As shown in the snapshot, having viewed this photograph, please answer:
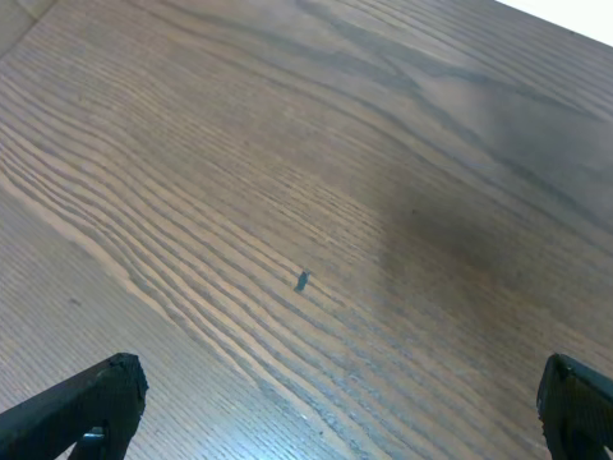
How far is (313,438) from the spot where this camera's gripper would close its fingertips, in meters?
0.19

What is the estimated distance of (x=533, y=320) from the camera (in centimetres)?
25.6

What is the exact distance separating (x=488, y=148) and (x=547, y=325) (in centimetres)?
13.0

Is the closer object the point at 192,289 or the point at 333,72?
the point at 192,289

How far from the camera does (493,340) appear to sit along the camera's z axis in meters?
0.26

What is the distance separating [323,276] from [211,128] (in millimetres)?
155

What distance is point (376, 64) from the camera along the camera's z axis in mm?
337

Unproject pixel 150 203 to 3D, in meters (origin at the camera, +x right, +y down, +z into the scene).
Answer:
(-0.120, -0.020, 0.328)

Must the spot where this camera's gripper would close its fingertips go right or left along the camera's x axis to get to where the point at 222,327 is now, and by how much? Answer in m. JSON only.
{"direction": "left", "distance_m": 0.062}

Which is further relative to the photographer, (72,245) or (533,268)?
(72,245)

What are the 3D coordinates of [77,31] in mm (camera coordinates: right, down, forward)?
(-214, -186, 401)

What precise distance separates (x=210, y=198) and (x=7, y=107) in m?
0.22

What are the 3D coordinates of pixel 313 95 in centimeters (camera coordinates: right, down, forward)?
(0.6, -10.9, 33.7)

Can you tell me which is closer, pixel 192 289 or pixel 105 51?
pixel 192 289

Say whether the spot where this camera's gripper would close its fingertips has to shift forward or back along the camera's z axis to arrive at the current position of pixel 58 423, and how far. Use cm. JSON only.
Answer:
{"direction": "back", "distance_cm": 2.3}

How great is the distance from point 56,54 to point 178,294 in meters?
0.27

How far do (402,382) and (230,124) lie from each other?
23.4 centimetres

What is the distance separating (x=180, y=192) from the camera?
0.33 m

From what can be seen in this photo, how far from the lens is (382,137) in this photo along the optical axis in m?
0.32

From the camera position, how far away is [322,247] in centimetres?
29.5

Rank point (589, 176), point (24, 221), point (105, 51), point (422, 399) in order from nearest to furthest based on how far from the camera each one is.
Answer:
point (422, 399) → point (589, 176) → point (24, 221) → point (105, 51)

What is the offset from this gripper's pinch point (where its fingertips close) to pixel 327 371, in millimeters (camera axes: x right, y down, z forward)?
(9, 57, 172)

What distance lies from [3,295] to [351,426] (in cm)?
27.3

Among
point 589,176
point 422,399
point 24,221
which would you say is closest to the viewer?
point 422,399

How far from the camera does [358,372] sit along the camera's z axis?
10.39 inches

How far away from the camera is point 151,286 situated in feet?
1.00

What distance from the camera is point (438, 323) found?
265mm
